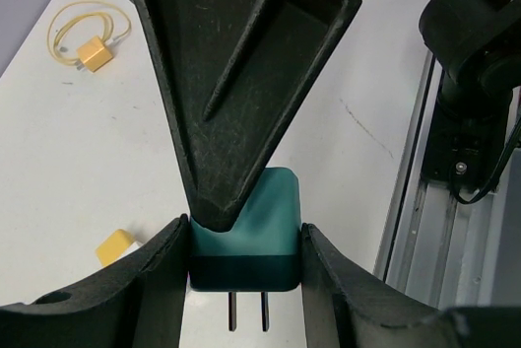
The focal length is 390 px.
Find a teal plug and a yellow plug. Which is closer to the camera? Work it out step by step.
Teal plug: at (252, 257), depth ~ 13.7 cm
Yellow plug: at (93, 53), depth ~ 59.1 cm
Compare the depths: 13.7 < 59.1
Closer to the camera: teal plug
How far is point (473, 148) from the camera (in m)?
0.379
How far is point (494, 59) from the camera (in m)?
0.288
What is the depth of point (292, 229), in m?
0.140
